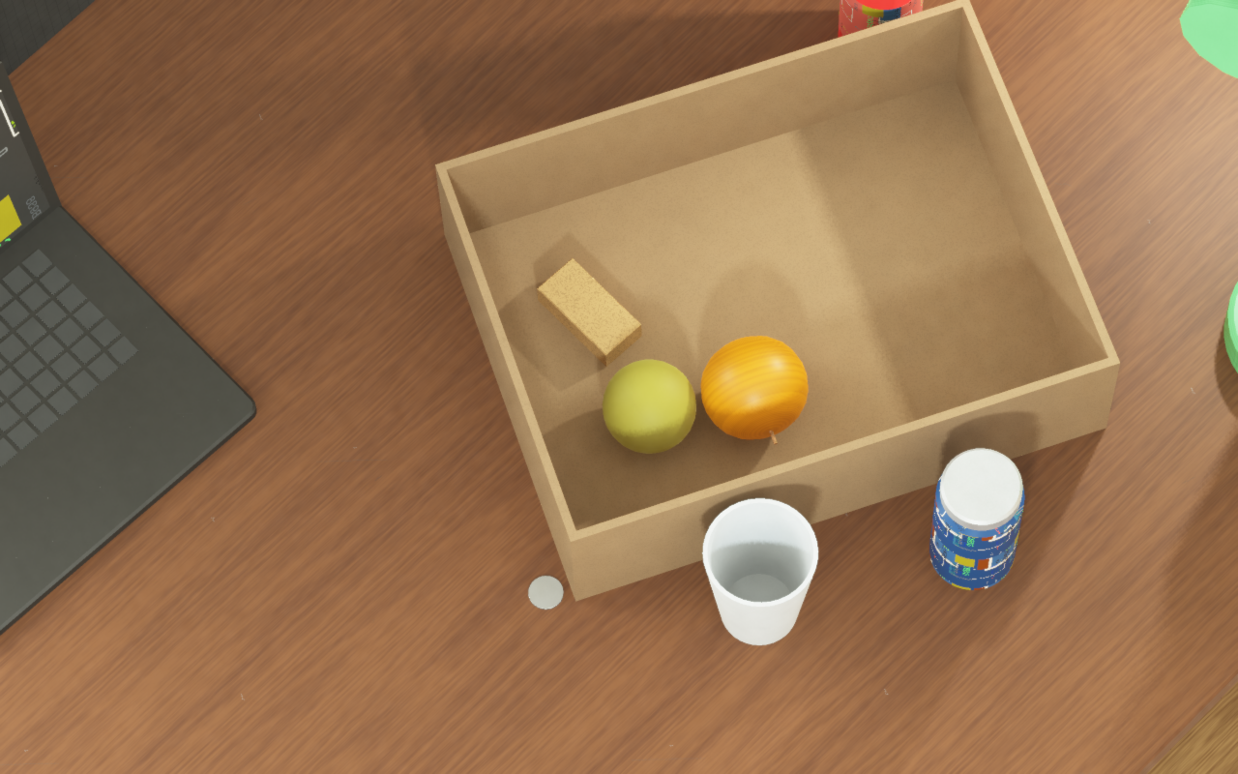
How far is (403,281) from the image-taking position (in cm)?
328.9

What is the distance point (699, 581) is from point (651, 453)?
97mm

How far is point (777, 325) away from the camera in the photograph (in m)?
3.27

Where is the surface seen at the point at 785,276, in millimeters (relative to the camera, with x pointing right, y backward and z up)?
(121, -3281, 80)

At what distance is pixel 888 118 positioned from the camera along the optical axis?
3.33 metres

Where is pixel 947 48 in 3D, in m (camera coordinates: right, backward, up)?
(0.238, -3.286, 0.245)

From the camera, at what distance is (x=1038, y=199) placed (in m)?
3.19

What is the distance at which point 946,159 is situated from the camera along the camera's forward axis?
331.4 cm

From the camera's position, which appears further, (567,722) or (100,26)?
(100,26)

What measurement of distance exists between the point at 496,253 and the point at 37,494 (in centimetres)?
37.5

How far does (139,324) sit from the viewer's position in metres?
3.27

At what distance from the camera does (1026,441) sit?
10.512 feet

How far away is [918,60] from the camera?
3287mm

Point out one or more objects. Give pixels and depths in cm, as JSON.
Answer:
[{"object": "ball", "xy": [649, 406], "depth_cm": 317.5}, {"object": "box", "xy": [589, 312], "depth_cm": 324.8}]

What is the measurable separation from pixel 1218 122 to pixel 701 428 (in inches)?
17.72

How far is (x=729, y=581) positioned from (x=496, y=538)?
0.17 m
